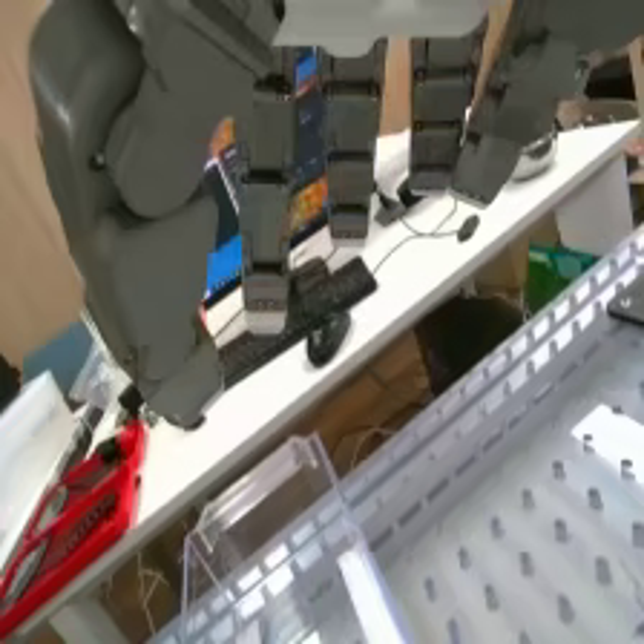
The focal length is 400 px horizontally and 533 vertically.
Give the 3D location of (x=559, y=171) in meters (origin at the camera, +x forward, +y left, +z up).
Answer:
(0.742, -0.443, 0.214)

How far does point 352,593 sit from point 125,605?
172.0cm

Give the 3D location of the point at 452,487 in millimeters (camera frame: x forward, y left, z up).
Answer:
(281, -90, -90)

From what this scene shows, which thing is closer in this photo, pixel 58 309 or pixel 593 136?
pixel 593 136

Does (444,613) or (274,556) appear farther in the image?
(274,556)

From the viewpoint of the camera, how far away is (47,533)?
65.0 centimetres

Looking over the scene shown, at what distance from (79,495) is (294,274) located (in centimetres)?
59.5

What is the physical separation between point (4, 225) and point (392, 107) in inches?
93.34

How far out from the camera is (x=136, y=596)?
1577 mm

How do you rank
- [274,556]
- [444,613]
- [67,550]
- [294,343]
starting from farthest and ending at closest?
1. [294,343]
2. [67,550]
3. [274,556]
4. [444,613]

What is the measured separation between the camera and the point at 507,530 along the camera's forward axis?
0.779ft

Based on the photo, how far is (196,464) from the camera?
2.041ft

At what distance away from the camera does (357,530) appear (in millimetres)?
210

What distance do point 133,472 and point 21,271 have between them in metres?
2.213

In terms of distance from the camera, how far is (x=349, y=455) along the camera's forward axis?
1.675 meters

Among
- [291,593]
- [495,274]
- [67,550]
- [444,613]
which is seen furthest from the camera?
[495,274]

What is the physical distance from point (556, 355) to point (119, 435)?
77.2 cm

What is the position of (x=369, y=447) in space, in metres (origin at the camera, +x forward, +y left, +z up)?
(1.651, -0.181, -0.400)

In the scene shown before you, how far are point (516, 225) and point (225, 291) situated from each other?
2.090 feet

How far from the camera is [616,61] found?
2.186 m

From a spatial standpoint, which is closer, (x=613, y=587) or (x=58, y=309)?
(x=613, y=587)

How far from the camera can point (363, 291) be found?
0.760m

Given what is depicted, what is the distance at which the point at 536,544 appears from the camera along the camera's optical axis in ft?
0.733
